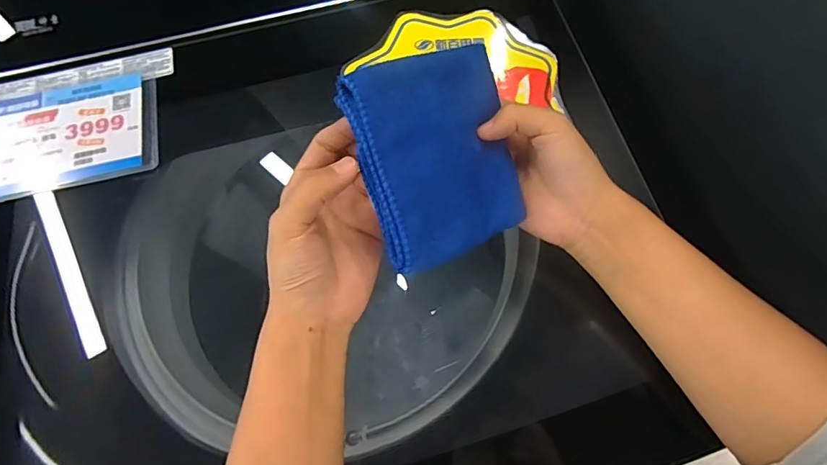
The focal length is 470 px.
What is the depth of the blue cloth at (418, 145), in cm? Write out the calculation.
Opposite edges: (398, 59), (458, 257)
True size ≈ 13.2 cm
Size in the image = √((458 - 398)² + (257 - 59)²) = 207 px
Depth = focal length × true size / size in the image = 470 × 13.2 / 207 = 30.0 cm
